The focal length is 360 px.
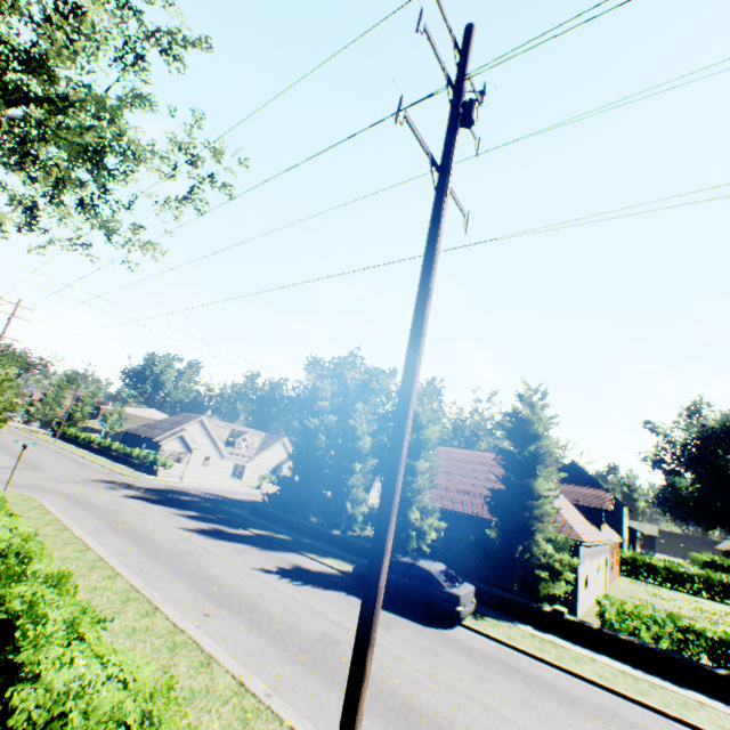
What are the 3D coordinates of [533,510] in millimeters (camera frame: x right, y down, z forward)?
(8059, 6966, 17484)

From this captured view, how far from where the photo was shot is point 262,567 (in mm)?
15016

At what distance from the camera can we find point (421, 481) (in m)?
21.3

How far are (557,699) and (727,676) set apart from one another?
6.88 metres

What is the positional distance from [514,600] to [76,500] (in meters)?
22.6

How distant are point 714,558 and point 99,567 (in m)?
101

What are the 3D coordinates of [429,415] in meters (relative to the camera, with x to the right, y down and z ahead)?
(3.92, 3.09, 22.20)

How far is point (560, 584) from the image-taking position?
15.9 metres

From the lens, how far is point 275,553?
17547 millimetres

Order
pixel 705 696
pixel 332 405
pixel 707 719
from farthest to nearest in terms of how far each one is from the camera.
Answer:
1. pixel 332 405
2. pixel 705 696
3. pixel 707 719

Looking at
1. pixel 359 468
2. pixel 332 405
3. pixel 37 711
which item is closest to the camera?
pixel 37 711

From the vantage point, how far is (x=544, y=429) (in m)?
18.3

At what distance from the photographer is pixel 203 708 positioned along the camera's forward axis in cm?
627

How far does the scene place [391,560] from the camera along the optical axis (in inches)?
578

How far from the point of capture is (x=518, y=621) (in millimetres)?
14734

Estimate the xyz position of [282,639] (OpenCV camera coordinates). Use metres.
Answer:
(-2.14, 7.10, 9.45)

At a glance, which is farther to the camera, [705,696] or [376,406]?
[376,406]

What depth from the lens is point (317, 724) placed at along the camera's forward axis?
261 inches

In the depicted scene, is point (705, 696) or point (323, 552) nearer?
point (705, 696)

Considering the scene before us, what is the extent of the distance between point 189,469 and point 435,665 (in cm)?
4711

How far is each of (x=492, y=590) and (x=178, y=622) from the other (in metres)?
12.8

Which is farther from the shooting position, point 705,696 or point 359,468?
point 359,468

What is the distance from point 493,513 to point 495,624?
16.2ft
